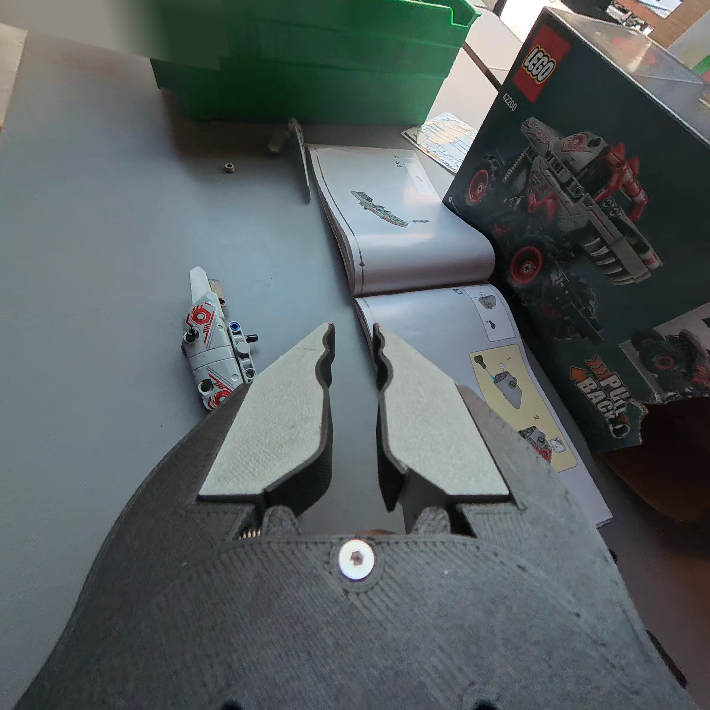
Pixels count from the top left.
What margin of depth does the point at (604, 288) have over the point at (53, 417)? In inches, please. -> 1.1
Does the point at (523, 13) appear closer to the camera than the point at (168, 251) in this picture? Write 1 for yes and 0 for no. -> 0
Depth to the point at (29, 373), please. In inches, please. -> 6.5
Which of the point at (359, 600) or the point at (541, 88) is the shorter distance from the camera? -> point at (359, 600)
